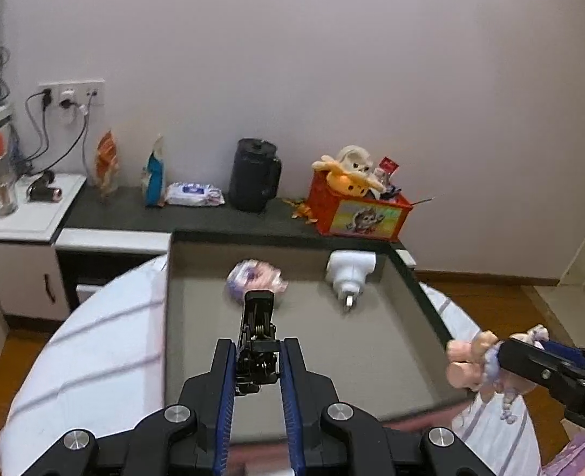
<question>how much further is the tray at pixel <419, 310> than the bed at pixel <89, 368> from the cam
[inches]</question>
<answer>5.0 inches</answer>
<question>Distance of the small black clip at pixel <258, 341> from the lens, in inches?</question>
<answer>4.6 inches</answer>
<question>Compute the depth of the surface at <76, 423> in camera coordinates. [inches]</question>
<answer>7.5 inches</answer>
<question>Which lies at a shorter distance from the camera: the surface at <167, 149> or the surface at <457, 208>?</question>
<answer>the surface at <167, 149></answer>
